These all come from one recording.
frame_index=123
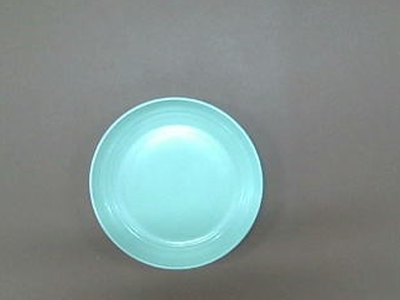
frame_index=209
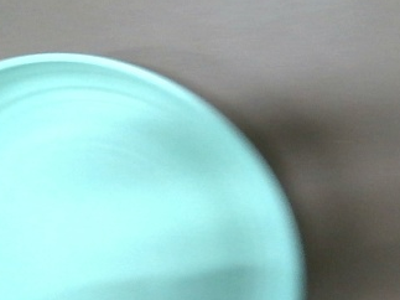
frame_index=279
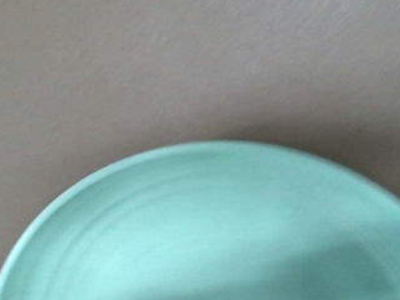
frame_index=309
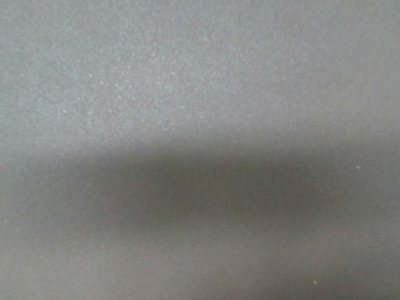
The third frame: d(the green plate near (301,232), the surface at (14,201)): 4.8 inches
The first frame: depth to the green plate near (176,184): 22.3 inches
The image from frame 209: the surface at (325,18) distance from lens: 7.9 inches
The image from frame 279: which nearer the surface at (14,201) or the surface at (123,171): The surface at (123,171)
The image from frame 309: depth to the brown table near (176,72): 6.3 inches
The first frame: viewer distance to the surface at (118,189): 22.1 inches
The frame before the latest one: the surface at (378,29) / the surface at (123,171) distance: 4.2 inches
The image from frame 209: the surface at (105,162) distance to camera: 8.5 inches
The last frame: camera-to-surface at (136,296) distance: 6.4 inches
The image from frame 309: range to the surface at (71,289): 6.4 inches
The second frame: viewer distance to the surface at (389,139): 8.1 inches
